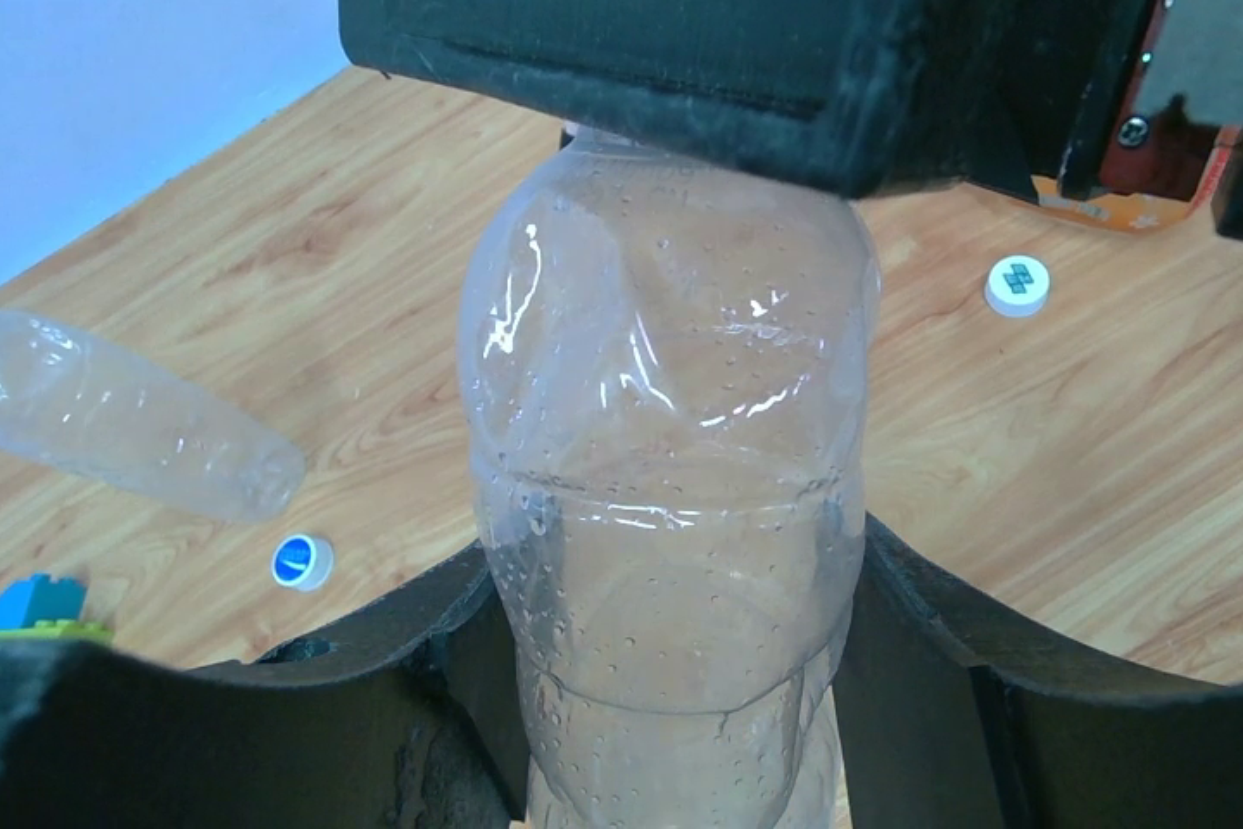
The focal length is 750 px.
(1) After turning the image 90 degrees clockwise, is the bottle near column 64, row 398 below or above the white cap near column 1014, row 292?
[1] below [2] above
Solution: 2
(2) If the white cap near column 1014, row 292 were pushed straight toward the bottle near column 64, row 398, which way would it move from the camera's view, left or right?
[1] right [2] left
Solution: 2
